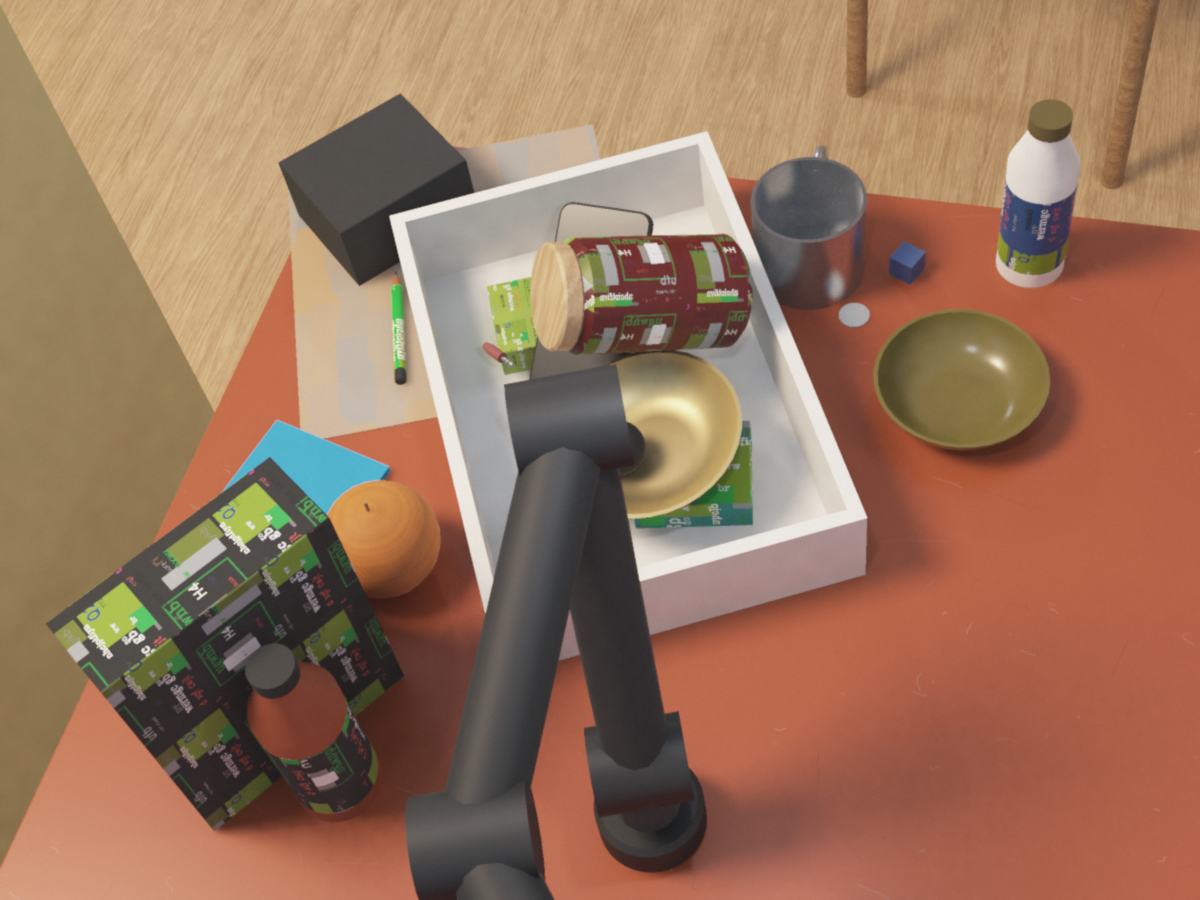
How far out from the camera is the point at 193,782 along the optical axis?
1.060m

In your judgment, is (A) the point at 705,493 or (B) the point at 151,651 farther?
(A) the point at 705,493

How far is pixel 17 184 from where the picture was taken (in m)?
1.536

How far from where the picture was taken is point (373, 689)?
1.144m

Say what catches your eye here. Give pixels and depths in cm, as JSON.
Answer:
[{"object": "mug", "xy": [809, 214], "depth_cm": 133.7}, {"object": "plug", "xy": [497, 354], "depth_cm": 126.4}]

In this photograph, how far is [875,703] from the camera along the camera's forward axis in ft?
3.639

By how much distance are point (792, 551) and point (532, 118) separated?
4.626ft

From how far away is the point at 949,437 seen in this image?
47.81 inches

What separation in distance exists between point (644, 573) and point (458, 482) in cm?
15.2

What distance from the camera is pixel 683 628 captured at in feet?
3.799

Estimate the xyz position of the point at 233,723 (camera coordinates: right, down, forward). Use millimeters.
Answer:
(-231, 173, 1051)

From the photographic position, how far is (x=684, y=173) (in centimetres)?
133.7

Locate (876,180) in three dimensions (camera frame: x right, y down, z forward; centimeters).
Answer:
(37.4, -36.4, 225.0)

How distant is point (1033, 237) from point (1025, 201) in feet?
0.122

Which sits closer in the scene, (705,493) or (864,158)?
(705,493)

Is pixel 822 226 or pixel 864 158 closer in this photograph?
pixel 822 226

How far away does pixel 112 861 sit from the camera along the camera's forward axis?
1.109m

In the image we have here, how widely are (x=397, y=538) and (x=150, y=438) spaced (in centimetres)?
78.8
